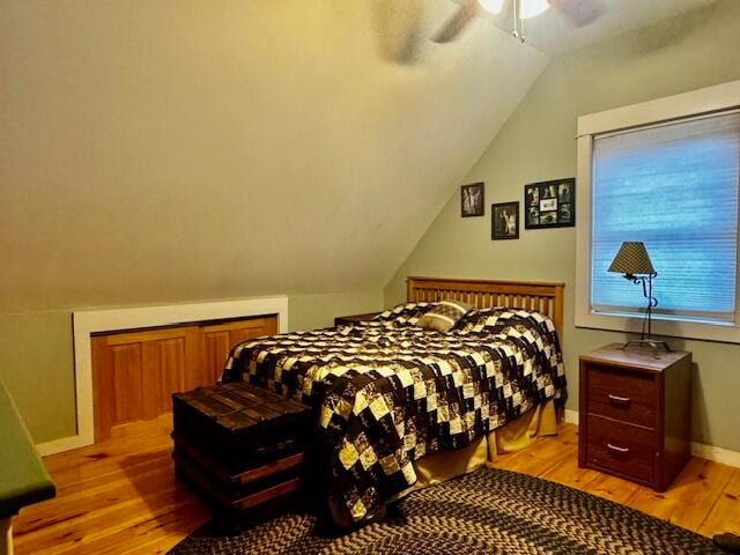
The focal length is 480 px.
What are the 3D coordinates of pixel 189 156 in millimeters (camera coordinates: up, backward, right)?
(648, -2551, -970)

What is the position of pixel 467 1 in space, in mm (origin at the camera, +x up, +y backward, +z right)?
(1369, -2363, 485)

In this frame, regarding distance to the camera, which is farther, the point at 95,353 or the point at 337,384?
the point at 95,353

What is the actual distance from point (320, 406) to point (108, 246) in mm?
1601

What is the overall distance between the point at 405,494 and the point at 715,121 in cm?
264

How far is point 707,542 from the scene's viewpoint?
1938 mm

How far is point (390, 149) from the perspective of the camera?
3.30 metres

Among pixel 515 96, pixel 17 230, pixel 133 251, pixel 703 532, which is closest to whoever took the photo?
pixel 703 532

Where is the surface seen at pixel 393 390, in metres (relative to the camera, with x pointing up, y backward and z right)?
(-0.52, -2.21, 0.11)

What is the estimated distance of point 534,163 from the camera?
11.4ft

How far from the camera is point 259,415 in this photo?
209cm

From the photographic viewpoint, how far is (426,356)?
2564 millimetres

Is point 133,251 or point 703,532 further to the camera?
point 133,251

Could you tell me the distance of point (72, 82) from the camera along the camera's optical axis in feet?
6.57

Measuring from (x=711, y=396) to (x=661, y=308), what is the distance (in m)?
0.55

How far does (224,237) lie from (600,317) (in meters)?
2.53

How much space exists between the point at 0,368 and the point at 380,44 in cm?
282

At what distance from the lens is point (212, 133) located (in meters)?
2.52

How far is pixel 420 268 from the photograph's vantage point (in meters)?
4.39

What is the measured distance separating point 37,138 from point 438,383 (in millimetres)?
2163

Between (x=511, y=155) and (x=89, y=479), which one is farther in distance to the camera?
(x=511, y=155)

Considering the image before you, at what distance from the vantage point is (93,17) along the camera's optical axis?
6.11 feet

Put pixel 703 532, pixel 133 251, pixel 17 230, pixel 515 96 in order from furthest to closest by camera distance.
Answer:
pixel 515 96
pixel 133 251
pixel 17 230
pixel 703 532
